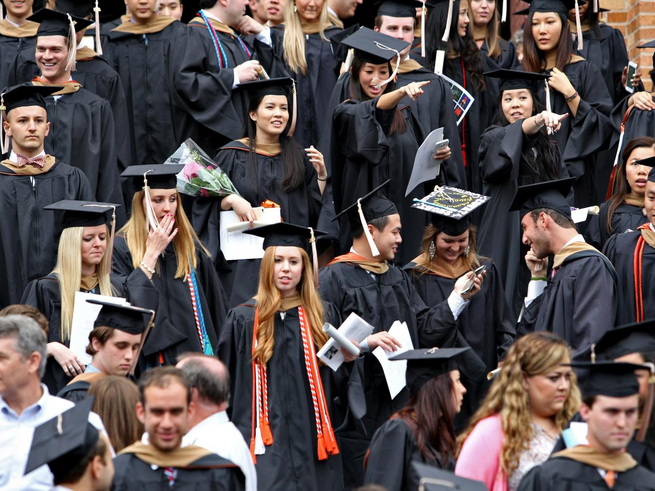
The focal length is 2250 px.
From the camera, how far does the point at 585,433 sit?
8990 mm

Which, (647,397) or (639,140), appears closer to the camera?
(647,397)

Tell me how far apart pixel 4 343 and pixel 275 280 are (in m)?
3.41

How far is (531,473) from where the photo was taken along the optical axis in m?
8.76

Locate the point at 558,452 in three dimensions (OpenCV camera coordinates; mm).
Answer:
(917, 824, 8967)

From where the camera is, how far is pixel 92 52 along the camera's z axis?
17847mm

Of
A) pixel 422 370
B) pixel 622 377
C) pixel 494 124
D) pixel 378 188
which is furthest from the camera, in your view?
pixel 494 124

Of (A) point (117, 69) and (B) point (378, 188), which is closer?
(B) point (378, 188)

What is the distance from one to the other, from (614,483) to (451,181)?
895 cm

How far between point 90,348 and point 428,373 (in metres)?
1.98

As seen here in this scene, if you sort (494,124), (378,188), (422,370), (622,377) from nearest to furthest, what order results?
(622,377) < (422,370) < (378,188) < (494,124)

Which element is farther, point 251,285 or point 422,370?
point 251,285

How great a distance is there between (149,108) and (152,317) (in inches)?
235

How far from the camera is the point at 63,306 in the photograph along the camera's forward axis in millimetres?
12839

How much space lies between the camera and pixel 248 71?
17642 mm

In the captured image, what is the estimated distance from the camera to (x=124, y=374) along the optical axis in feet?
37.8

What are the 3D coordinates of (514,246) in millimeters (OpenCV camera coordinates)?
(1351, 11, 16294)

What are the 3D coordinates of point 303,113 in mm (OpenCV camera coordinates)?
(-199, -1122, 19094)

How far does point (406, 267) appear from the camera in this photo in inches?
586

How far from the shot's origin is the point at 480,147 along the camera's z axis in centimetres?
1665

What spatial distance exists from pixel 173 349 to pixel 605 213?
12.6ft

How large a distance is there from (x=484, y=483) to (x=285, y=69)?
33.8 ft

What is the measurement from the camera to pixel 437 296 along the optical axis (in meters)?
14.5
